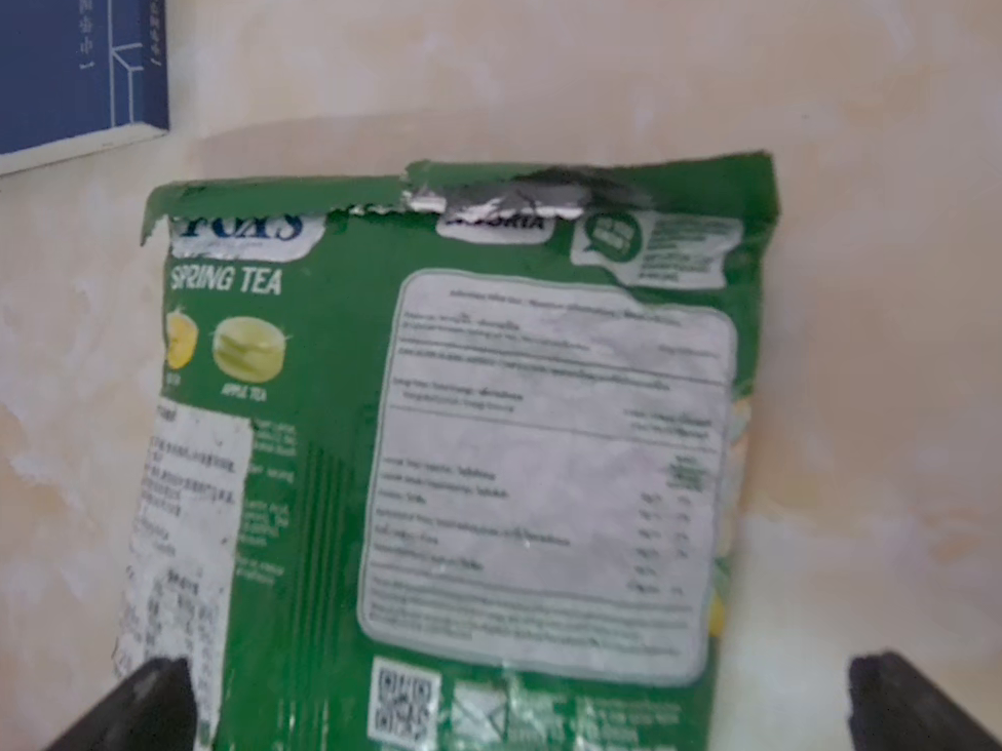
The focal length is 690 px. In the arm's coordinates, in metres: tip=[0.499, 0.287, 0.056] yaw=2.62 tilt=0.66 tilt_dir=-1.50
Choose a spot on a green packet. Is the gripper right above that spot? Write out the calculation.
Green packet: pixel (442, 490)
Spot straight below the gripper: (547, 652)
Gap right in the picture ≈ -0.017 m
Gap up in the picture ≈ 0.023 m
Picture right, in the arm's axes = (cos(yaw), sin(yaw)) = (cos(2.62), sin(2.62)) = (-0.867, 0.498)
Picture up, in the arm's axes = (-sin(yaw), cos(yaw)) = (-0.498, -0.867)
Move = gap right × picture right + gap up × picture up = -0.017 × (-0.867, 0.498) + 0.023 × (-0.498, -0.867) = (0.003, -0.028) m
Target = tip + move = (0.499, 0.287) + (0.003, -0.028) = (0.502, 0.259) m
Distance to move = √(0.003² + (-0.028)²) = 0.028 m
Lined up (within 0.02 m)? 0.028 ≥ 0.02, so no
